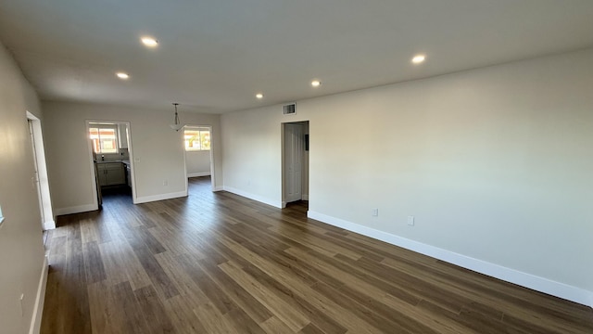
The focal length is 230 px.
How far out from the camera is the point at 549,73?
2.41m

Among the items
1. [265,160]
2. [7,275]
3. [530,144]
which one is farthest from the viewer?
[265,160]

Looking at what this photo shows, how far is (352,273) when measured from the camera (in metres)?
2.93

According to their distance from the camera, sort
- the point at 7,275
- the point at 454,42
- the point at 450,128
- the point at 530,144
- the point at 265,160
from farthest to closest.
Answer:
1. the point at 265,160
2. the point at 450,128
3. the point at 530,144
4. the point at 454,42
5. the point at 7,275

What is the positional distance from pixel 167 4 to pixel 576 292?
446 centimetres

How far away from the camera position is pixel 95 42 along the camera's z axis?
2.07m

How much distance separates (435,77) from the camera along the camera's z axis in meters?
3.12

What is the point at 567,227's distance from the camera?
7.91 ft

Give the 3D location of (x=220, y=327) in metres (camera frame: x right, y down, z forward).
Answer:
(-0.68, 1.43, 2.08)

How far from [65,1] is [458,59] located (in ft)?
11.1

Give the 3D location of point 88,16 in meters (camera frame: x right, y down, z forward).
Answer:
(-1.46, -1.06, 1.64)

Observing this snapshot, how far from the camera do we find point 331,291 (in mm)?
2572

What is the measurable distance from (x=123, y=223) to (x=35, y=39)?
369 centimetres

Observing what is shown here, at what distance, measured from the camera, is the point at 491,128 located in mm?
2764

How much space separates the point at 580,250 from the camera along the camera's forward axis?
236 centimetres

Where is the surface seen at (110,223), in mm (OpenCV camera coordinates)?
(-3737, 1128, 4695)

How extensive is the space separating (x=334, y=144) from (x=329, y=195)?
3.32 feet

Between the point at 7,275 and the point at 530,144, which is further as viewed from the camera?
the point at 530,144

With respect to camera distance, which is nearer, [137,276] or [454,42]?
[454,42]

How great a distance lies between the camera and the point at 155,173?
6.42 meters

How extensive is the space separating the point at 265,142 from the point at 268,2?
178 inches

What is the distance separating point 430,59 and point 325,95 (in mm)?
2089
